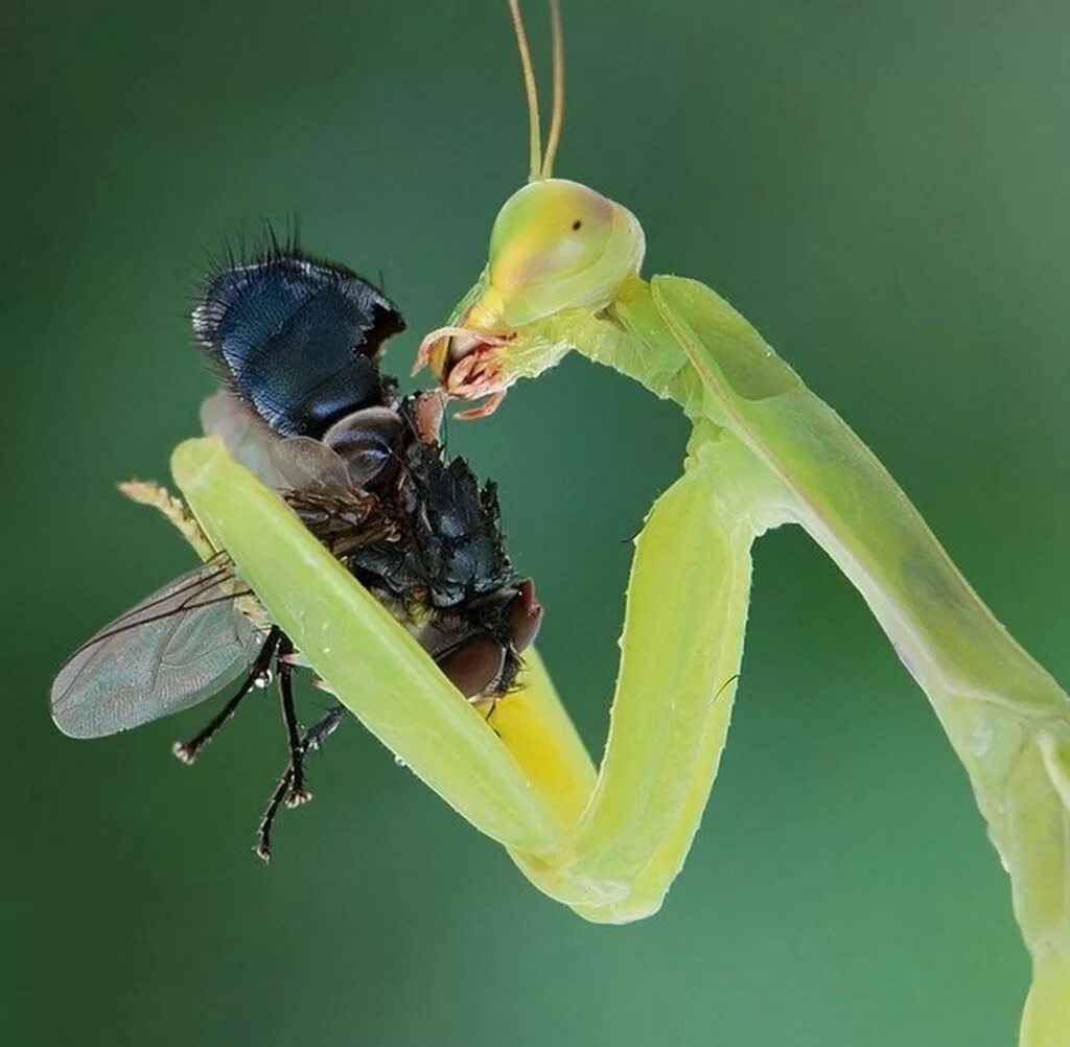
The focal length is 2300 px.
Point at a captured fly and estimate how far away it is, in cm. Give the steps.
Position in the image: (339, 495)
Opposite edges: (257, 851), (381, 294)
Size in the image = sqrt((381 - 257)^2 + (851 - 294)^2) = 571 px
True size ≈ 1.3 cm
Depth = focal length * true size / size in the image = 2300 * 1.3 / 571 = 5.2 cm
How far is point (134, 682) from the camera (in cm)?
5.0
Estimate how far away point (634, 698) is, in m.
0.051
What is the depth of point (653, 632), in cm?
5.1
